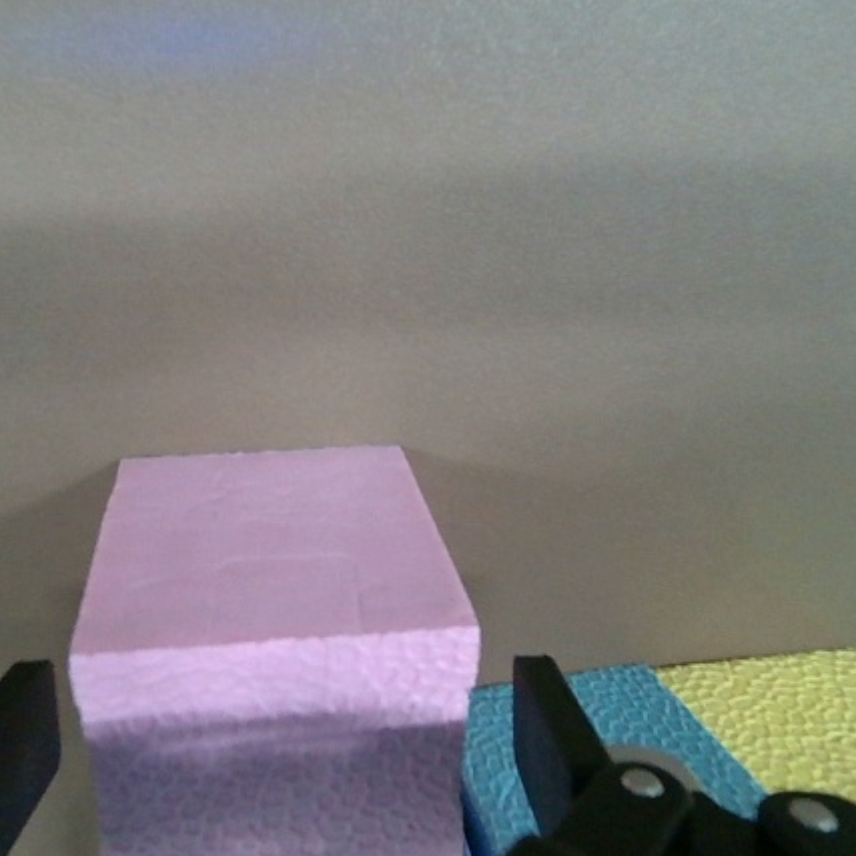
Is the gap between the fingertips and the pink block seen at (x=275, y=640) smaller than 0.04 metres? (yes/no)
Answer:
No.
